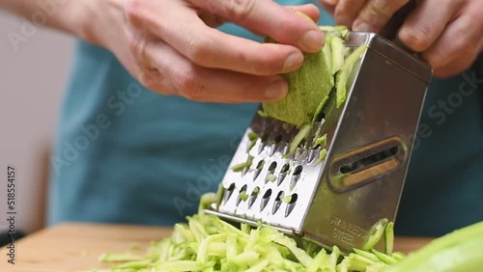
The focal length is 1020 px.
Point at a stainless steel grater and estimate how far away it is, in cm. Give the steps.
Pixel: (347, 159)
Opposite edges: (248, 223), (428, 67)
Size in the image = √((428 − 248)² + (223 − 67)²) = 238 px
Actual size ≈ 17.9 cm
Depth = focal length × actual size / size in the image = 1020 × 17.9 / 238 = 76.7 cm
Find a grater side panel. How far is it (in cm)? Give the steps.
Pixel: (360, 128)
Opposite edges: (337, 244), (397, 65)
Size in the image = √((397 − 337)² + (244 − 65)²) = 189 px
Actual size ≈ 14.2 cm
Depth = focal length × actual size / size in the image = 1020 × 14.2 / 189 = 76.6 cm
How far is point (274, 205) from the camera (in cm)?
76.1
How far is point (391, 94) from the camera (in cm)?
76.9
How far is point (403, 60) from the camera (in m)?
0.772
